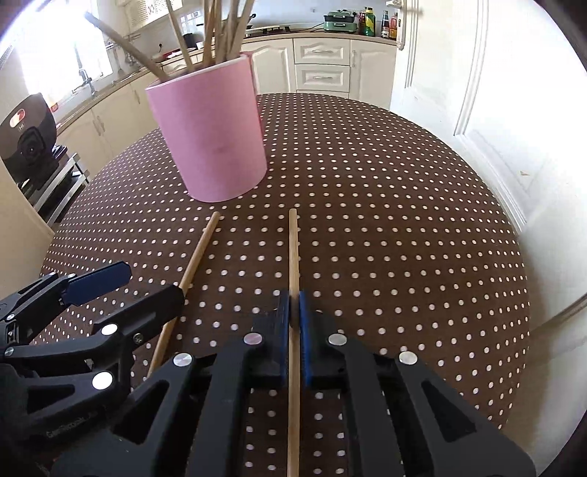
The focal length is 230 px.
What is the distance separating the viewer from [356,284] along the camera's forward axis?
0.393ft

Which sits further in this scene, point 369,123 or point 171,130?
point 369,123

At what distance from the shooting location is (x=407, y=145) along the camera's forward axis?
0.202 meters

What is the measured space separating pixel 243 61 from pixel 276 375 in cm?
15.6

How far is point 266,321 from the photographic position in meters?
0.086

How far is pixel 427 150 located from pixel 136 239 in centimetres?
28.6

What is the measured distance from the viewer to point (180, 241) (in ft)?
0.478

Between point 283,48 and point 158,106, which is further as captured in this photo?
point 283,48

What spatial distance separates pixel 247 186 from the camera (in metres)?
0.166

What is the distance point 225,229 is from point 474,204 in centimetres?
20.3

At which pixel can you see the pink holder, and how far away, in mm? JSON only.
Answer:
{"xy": [209, 139], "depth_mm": 125}

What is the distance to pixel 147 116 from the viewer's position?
123.2 centimetres

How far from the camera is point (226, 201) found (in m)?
0.165

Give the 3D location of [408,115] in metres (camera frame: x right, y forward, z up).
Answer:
(0.311, 0.489, 0.335)

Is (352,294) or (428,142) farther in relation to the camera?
(428,142)

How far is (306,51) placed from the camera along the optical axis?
1.070m

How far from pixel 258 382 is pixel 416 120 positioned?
1.994ft

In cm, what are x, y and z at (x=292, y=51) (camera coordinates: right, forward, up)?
(-0.6, 107.7, 118.9)
